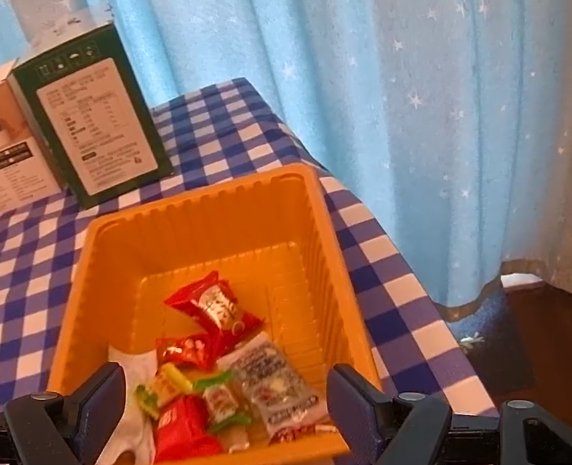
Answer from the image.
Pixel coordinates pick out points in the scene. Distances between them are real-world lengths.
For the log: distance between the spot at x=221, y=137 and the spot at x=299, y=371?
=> 38.5 cm
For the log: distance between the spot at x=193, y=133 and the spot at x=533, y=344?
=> 99.3 cm
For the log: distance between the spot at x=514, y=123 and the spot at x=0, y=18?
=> 103.6 cm
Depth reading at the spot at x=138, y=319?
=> 42.9 cm
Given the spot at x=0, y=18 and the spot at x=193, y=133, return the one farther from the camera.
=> the spot at x=0, y=18
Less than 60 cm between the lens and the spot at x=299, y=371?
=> yes
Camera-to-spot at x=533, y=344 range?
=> 115.3 cm
